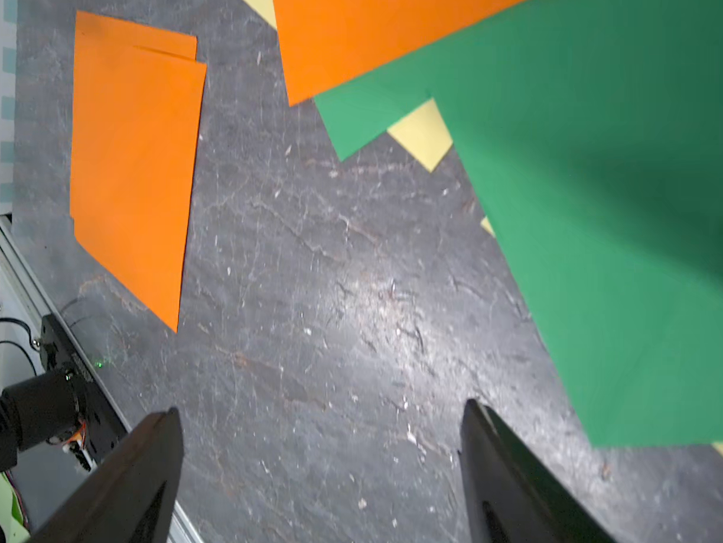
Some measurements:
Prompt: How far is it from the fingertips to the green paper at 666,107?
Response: The distance from the fingertips to the green paper at 666,107 is 14.0 cm.

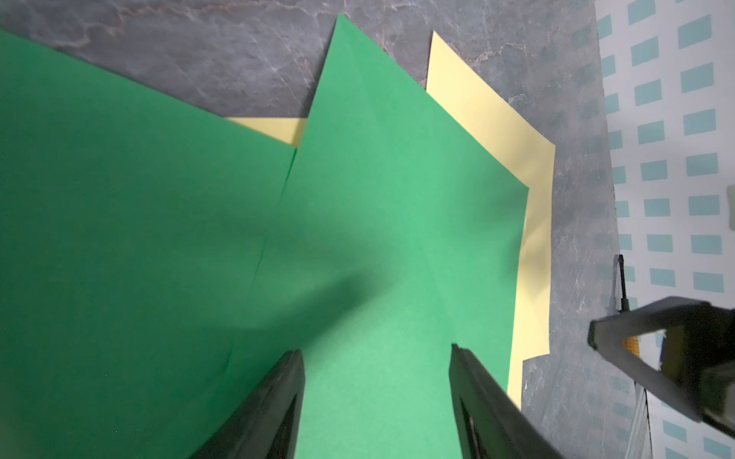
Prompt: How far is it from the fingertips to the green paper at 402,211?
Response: The distance from the fingertips to the green paper at 402,211 is 6.8 cm.

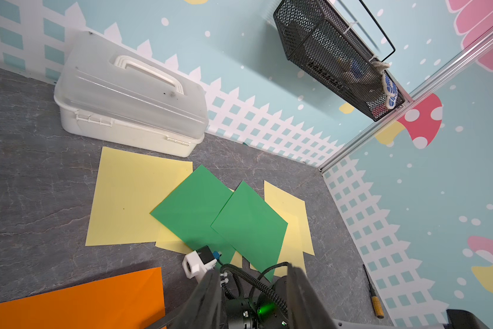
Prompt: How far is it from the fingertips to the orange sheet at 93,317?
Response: The distance from the fingertips to the orange sheet at 93,317 is 31.0 cm.

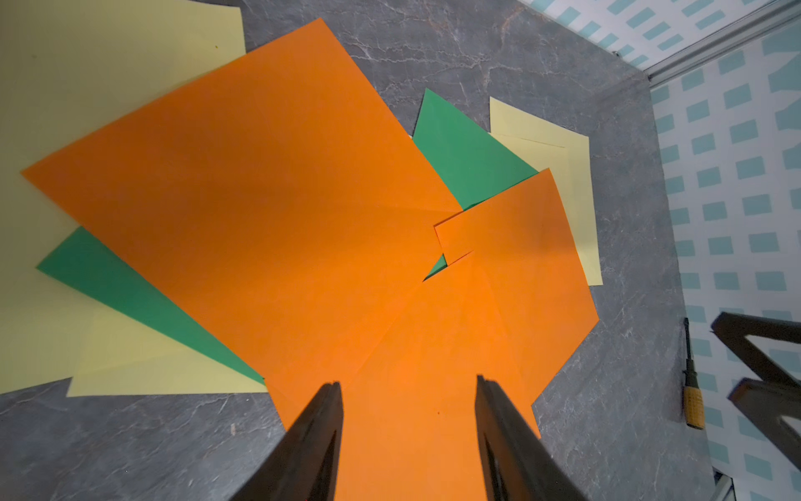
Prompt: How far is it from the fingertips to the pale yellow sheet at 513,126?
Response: The distance from the fingertips to the pale yellow sheet at 513,126 is 30.0 cm.

